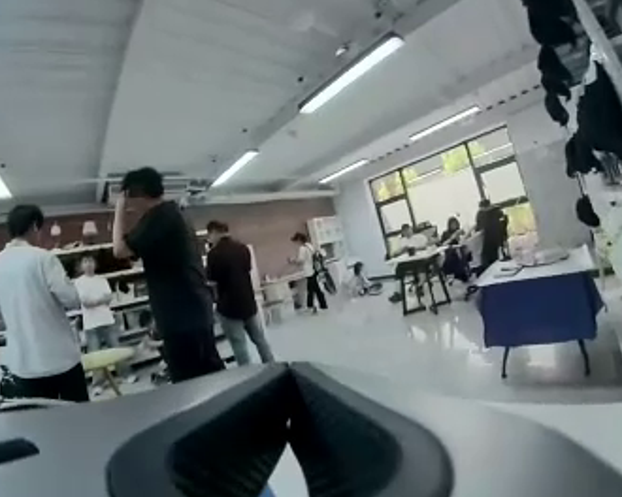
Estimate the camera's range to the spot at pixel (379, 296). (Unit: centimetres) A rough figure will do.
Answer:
507 centimetres
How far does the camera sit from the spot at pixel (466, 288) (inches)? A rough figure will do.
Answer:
147 inches
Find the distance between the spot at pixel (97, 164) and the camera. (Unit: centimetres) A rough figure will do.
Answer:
311 centimetres
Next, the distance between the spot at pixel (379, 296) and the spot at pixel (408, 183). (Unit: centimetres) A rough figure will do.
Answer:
219 centimetres
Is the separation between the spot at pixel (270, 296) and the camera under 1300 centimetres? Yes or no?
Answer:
yes
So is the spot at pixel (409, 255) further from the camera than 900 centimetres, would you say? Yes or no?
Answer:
no
